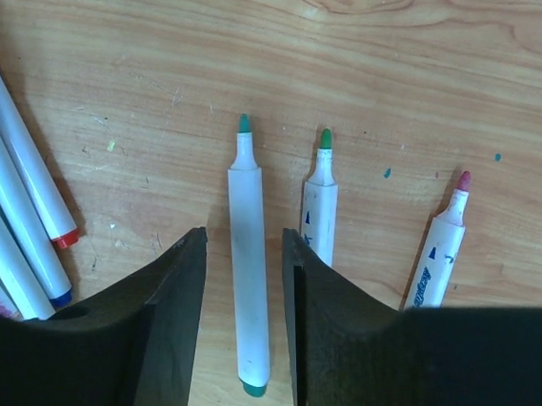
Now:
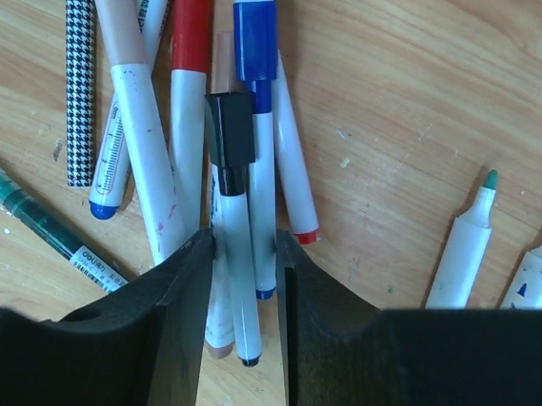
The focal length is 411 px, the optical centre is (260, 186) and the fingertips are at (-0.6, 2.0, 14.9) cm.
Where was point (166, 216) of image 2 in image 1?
out of view
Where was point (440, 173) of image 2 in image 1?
[203, 131]
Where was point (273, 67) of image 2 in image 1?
out of view
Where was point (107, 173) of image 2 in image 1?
out of view
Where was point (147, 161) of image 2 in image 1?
out of view
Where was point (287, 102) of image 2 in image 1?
[10, 107]
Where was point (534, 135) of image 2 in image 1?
[275, 72]
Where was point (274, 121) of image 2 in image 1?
[0, 129]
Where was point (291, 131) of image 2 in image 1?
[18, 134]
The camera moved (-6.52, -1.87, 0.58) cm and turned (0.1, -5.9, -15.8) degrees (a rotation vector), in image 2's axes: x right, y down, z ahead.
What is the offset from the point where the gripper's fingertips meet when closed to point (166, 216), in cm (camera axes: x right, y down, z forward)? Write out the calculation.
Same point in image 1: out of view, so can't triangulate
Depth by eye ≈ 14.1 cm
Right of the camera = (x - centre x) · depth / focal length = (166 - 260) · 14.1 / 411 = -3.2 cm
Down from the camera = (y - centre y) · depth / focal length = (216 - 186) · 14.1 / 411 = 1.0 cm
From the fingertips = (right, down, depth) - fingertips = (-3.2, 1.0, 14.1) - (-0.6, 2.0, 14.9) = (-2.6, -1.0, -0.8) cm
Between the fingers? maybe
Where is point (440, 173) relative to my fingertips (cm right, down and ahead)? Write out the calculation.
Same point in image 1: (203, 131)
Lens distortion: small
With the camera's turn undone = (203, 131) rotated by (-0.1, 5.9, 15.8) degrees = (262, 125)
Disparity in x = 262 - 440 = -178 px
Pixels from centre = 262 - 260 = 2 px
Depth = (focal length · move right - pixels from centre · move ahead) / disparity = (411 · (-6.52) - 2 · 0.58) / (-178) = (-2679.72 - 1.16) / (-178) = -2680.88 / (-178) = 15.1 cm
Right of the camera = (x - centre x) · depth / focal length = (440 - 260) · 15.1 / 411 = 6.6 cm
Down from the camera = (y - centre y) · depth / focal length = (173 - 186) · 15.1 / 411 = -0.5 cm
From the fingertips = (right, down, depth) - fingertips = (6.6, -0.5, 15.1) - (-0.6, 2.0, 14.9) = (7.2, -2.5, 0.2) cm
Between the fingers? no
